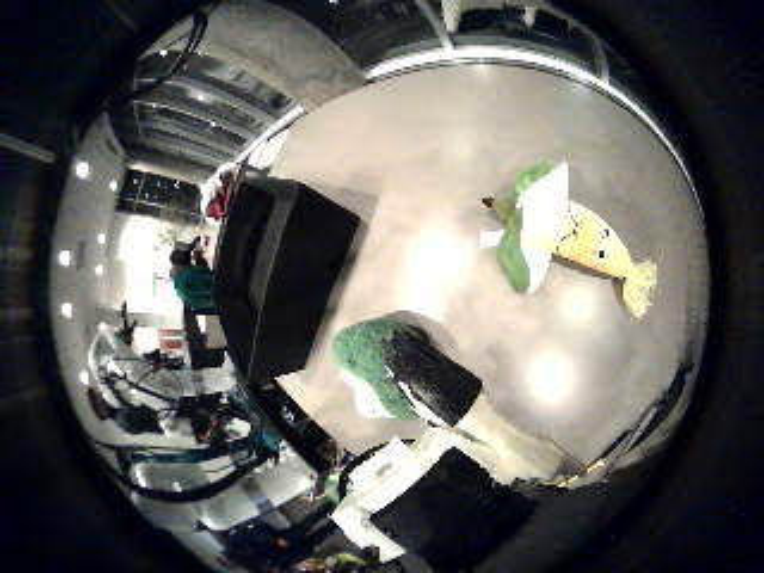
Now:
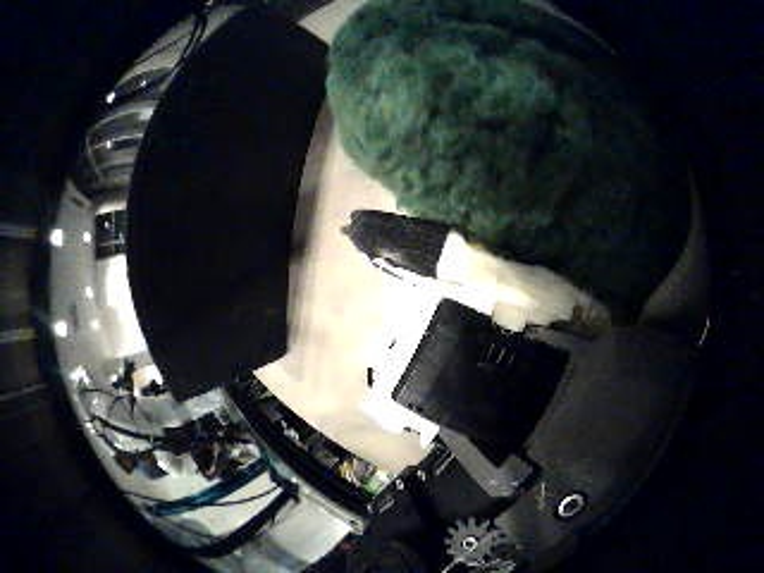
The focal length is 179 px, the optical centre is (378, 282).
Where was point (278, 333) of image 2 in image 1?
[305, 357]
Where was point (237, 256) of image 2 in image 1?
[299, 328]
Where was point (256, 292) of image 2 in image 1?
[302, 340]
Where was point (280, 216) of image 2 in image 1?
[319, 311]
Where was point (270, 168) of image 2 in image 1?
[319, 293]
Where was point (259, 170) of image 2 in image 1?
[314, 296]
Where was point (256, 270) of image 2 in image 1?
[305, 332]
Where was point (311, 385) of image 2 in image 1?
[315, 386]
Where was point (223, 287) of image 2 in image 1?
[290, 339]
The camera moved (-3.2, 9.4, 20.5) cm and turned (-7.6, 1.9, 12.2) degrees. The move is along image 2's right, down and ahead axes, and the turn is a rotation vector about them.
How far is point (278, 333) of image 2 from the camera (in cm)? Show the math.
Match in image 1: (305, 357)
Lens distortion: too large to triangulate
Depth ≈ 17.4 cm
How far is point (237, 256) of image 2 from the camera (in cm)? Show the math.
Match in image 1: (299, 328)
Lens distortion: too large to triangulate
Depth ≈ 11.7 cm
